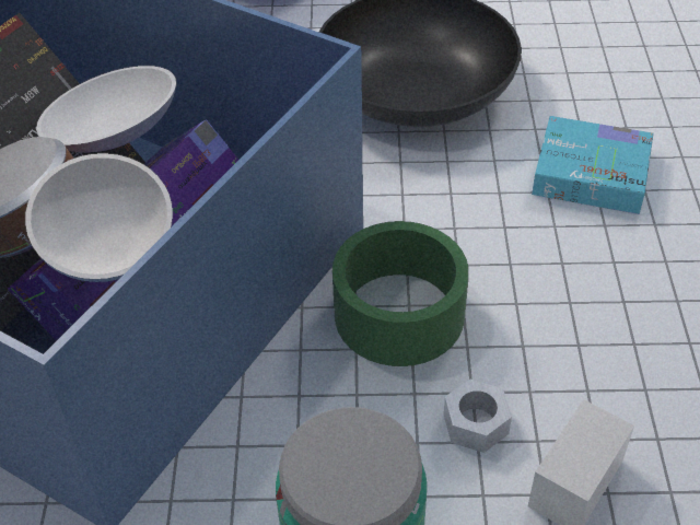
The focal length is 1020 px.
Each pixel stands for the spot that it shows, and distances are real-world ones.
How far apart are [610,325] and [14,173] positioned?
1.362ft

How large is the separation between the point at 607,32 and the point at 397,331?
0.444 meters

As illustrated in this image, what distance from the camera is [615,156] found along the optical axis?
2.654ft

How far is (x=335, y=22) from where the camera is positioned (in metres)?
0.909

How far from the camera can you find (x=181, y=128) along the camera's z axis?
82.6cm

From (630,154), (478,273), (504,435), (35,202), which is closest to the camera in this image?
(35,202)

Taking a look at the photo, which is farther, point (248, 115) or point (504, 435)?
point (248, 115)

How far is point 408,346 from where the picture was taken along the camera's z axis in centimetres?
68.6

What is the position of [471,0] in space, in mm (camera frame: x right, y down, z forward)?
(110, -236, 919)

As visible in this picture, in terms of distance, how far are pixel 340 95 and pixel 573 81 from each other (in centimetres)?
32.4

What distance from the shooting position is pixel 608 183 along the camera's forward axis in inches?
31.04

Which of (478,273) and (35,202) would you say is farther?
(478,273)

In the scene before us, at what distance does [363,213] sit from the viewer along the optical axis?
31.64 inches

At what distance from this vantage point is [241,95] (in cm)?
75.8

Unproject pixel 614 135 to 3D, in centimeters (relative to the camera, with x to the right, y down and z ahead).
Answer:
(21.4, -10.3, 82.7)

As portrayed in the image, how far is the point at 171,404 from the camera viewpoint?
625 millimetres

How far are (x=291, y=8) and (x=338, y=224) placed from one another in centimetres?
34.0
